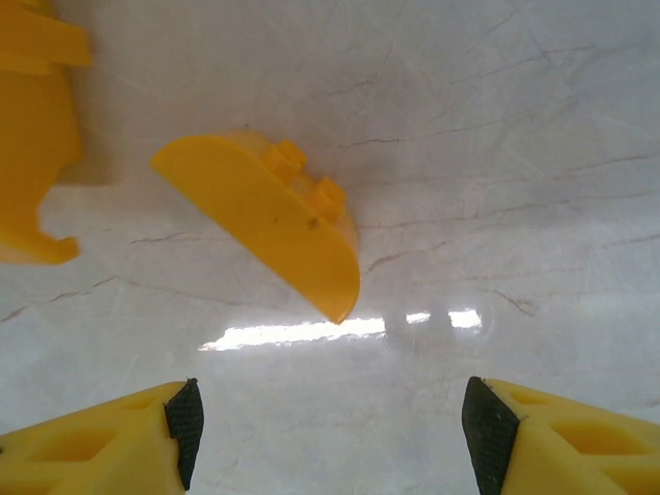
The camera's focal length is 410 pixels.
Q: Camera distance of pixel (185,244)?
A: 5.4 inches
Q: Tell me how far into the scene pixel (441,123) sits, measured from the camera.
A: 4.7 inches
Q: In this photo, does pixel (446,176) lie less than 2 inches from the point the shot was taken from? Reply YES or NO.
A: NO
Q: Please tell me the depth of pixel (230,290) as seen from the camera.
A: 5.6 inches
